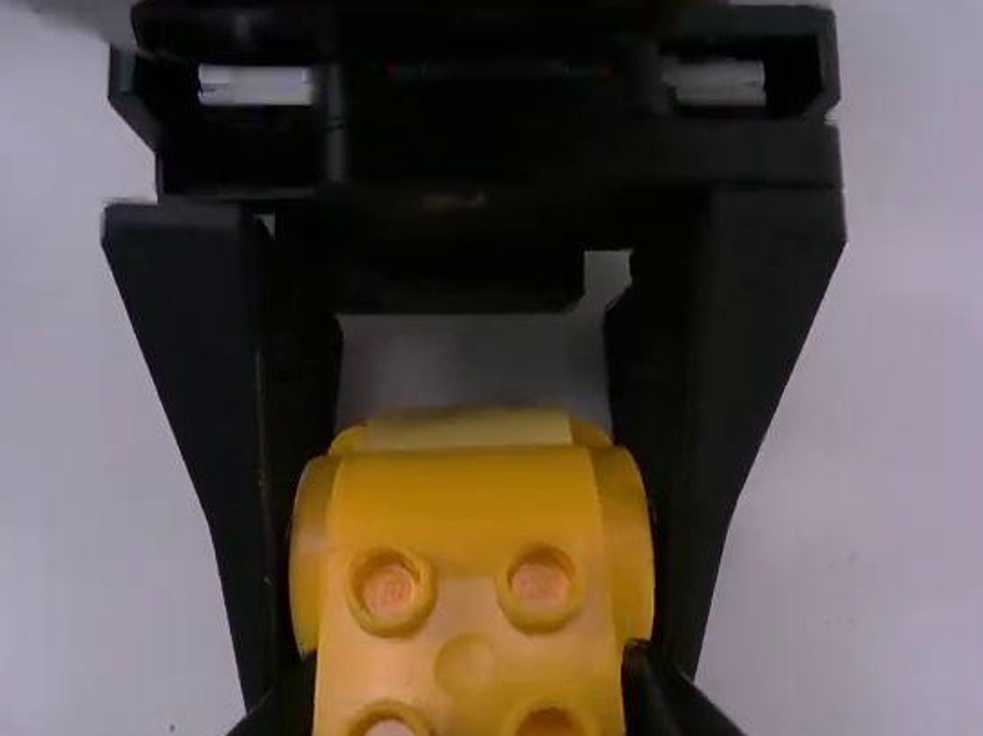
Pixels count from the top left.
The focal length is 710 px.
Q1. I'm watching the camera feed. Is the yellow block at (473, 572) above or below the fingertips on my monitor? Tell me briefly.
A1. The yellow block at (473, 572) appears above the fingertips in the 2D image.

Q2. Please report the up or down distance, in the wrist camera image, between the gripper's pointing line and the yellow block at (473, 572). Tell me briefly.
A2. Just 2.0 centimetres up.

